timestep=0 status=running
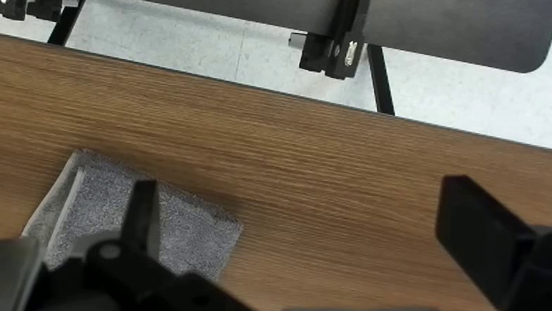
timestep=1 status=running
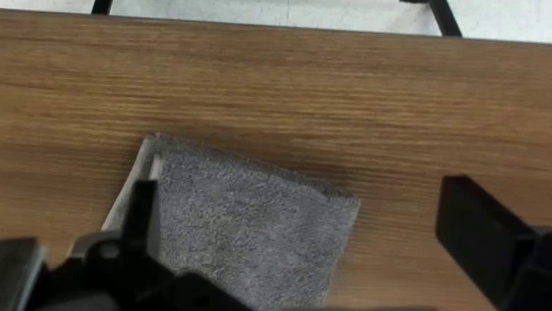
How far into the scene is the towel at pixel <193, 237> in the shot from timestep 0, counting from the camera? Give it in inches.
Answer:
Depth: 18.6 in.
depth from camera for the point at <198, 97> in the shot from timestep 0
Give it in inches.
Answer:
18.5 in or so.
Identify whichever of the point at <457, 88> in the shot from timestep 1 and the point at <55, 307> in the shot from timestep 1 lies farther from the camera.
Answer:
The point at <457, 88> in the shot from timestep 1 is further away.
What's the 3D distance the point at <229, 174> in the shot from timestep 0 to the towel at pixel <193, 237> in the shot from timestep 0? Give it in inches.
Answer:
Roughly 2.7 in in a straight line.
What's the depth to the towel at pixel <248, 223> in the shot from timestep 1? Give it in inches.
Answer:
The depth is 15.3 in.
